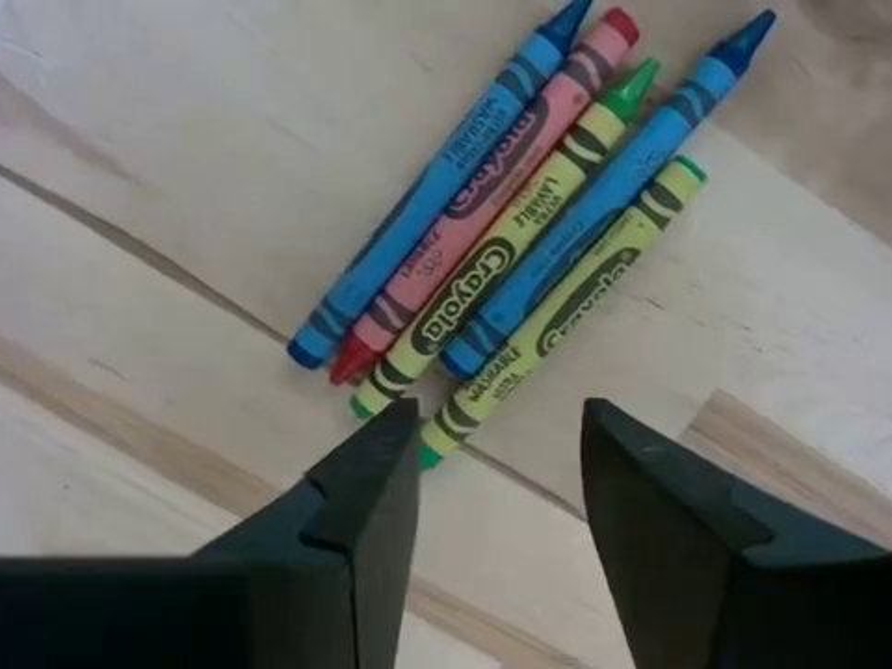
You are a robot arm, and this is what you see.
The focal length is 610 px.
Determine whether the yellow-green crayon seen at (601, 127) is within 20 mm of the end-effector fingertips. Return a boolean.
False
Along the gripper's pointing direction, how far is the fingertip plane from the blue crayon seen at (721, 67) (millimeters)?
Around 27 mm to go.
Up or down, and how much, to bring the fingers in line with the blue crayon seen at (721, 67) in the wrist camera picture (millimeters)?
Go 62 mm up.
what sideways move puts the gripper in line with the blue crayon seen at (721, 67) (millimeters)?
Around 39 mm right.
